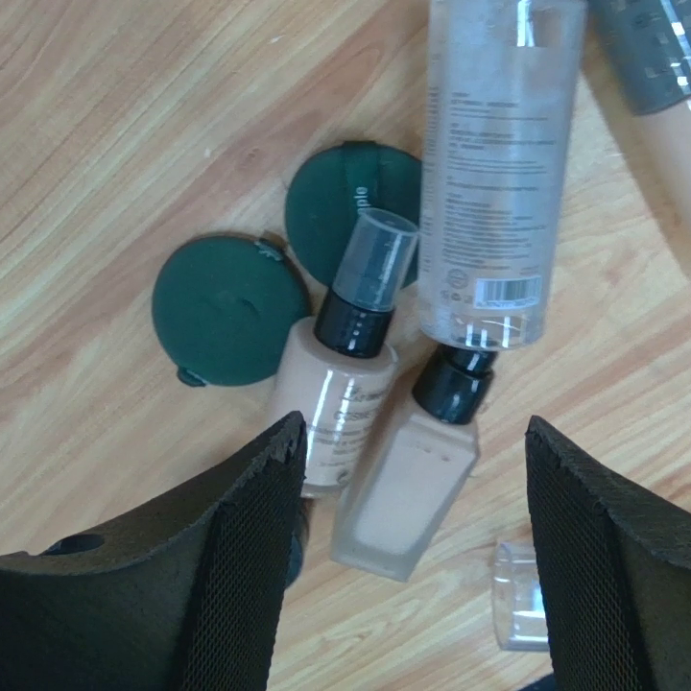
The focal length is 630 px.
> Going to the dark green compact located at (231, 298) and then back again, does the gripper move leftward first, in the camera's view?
yes
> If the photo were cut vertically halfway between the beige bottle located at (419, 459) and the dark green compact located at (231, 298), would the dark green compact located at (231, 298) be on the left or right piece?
left
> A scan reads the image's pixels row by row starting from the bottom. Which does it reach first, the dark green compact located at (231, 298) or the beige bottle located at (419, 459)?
the beige bottle
